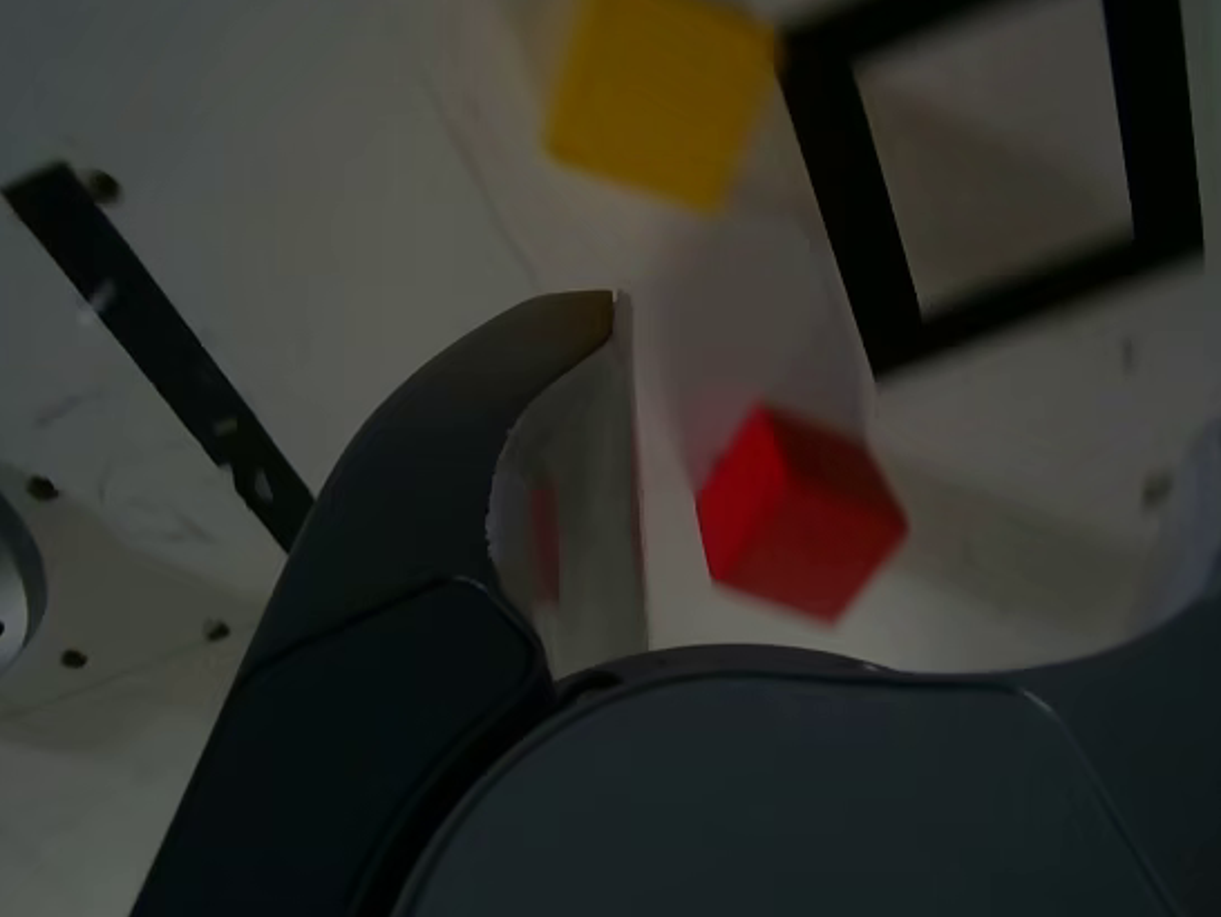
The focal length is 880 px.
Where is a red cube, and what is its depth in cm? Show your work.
Position in the image: (801, 515)
Edge pixels: (708, 476), (888, 556)
Span in pixels = √((888 - 708)² + (556 - 476)²) = 197 px
Actual span ≈ 5.7 cm
Distance from the camera = focal length × actual span / span in pixels = 880 × 5.7 / 197 = 25.5 cm
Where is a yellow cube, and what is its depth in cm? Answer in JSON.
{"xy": [658, 83], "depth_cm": 17.7}
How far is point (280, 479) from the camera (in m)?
0.264
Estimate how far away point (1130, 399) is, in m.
0.265
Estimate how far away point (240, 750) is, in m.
0.062
